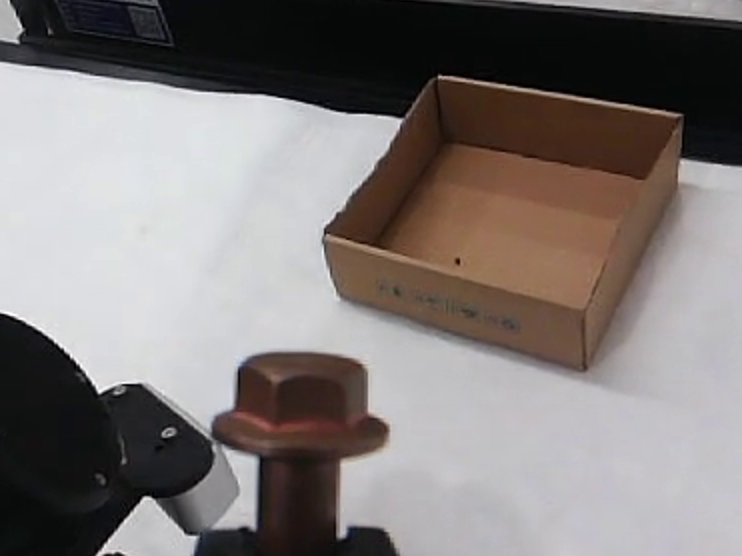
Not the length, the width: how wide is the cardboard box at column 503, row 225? My estimate is 0.154 metres.
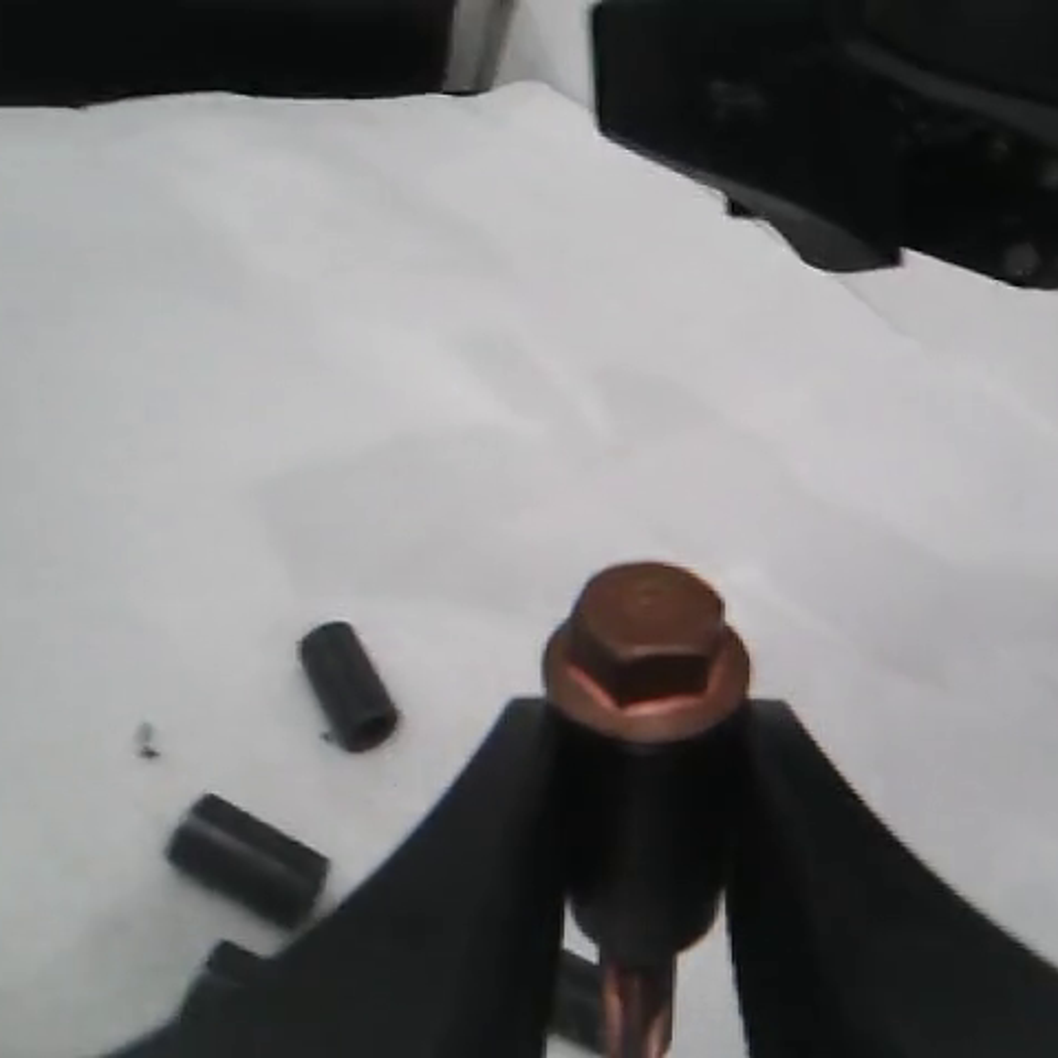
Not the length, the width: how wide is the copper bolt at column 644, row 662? My estimate is 0.017 metres.
